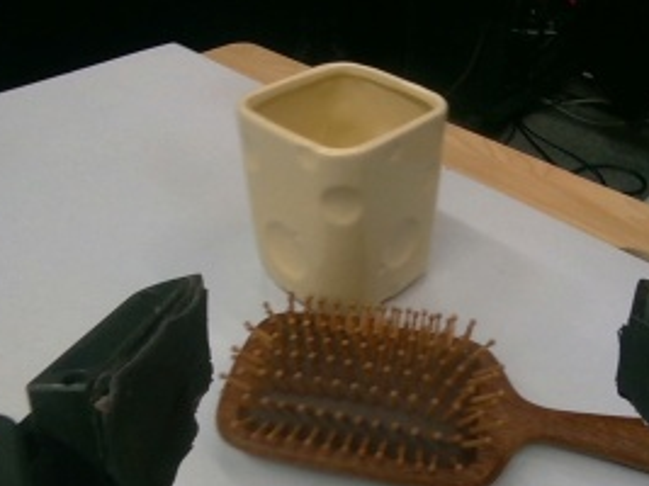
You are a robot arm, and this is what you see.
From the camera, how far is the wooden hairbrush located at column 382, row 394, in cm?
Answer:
22.3 cm
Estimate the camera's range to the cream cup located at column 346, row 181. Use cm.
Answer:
22.5 cm
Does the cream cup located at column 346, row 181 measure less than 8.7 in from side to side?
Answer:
yes
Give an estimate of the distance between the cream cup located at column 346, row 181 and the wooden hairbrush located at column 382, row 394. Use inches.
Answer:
3.6 in
